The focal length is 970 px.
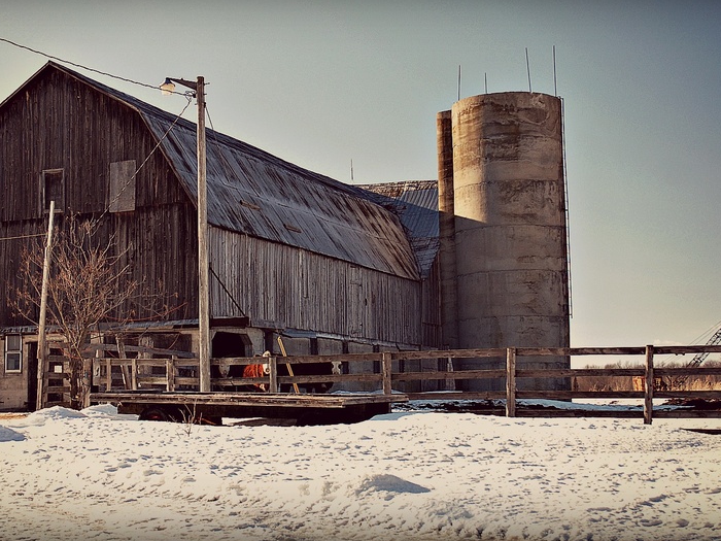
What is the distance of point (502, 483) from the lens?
1133cm

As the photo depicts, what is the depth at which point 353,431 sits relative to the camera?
16034 mm

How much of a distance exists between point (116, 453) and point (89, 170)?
1965cm

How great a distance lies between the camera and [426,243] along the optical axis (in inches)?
1819

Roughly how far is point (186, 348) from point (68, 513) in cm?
1979

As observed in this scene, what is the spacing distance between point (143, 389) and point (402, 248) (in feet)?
66.8

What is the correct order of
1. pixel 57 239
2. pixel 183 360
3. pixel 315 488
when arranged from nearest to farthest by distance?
1. pixel 315 488
2. pixel 183 360
3. pixel 57 239

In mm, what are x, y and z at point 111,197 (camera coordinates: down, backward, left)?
(-2352, -31003, 8001)

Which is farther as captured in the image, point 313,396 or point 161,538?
point 313,396

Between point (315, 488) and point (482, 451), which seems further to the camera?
point (482, 451)

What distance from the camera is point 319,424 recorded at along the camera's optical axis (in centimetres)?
1747

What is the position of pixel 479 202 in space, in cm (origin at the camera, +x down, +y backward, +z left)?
(-291, -4178, -509)

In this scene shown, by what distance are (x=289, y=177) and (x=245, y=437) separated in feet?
81.5

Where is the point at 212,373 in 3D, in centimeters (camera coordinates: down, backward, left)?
(278, -2618, 400)

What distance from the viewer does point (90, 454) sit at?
13.4m

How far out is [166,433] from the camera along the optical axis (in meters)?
16.0

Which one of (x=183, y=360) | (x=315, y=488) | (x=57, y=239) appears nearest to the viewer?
(x=315, y=488)

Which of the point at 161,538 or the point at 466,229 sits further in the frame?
the point at 466,229

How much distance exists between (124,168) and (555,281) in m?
19.3

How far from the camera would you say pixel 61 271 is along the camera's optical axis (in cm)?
3070

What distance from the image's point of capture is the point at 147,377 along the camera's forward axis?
78.3 ft

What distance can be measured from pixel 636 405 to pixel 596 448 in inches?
745

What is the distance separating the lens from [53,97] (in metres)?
32.2
